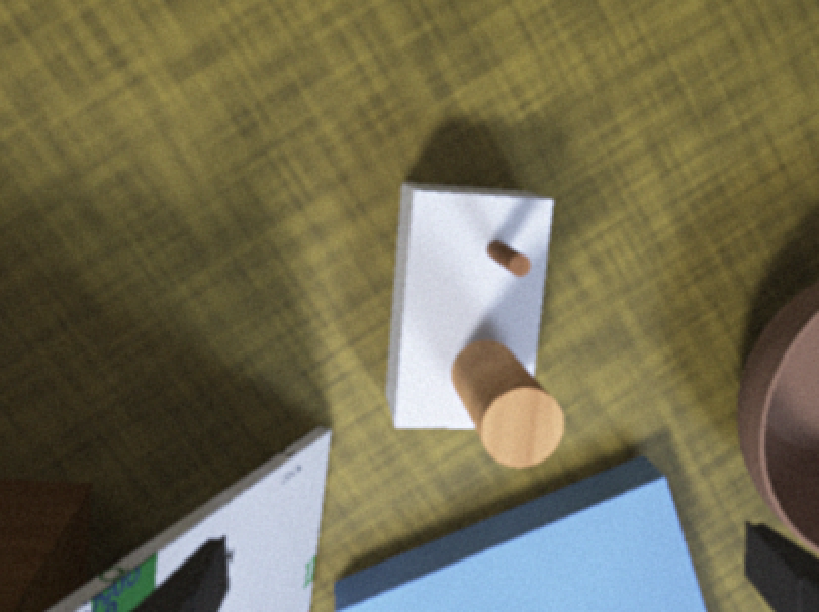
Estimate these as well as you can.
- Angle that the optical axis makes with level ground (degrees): 74
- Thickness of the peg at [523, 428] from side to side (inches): 0.9
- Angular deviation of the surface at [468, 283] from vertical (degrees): 90
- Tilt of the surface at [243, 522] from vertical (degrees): 29
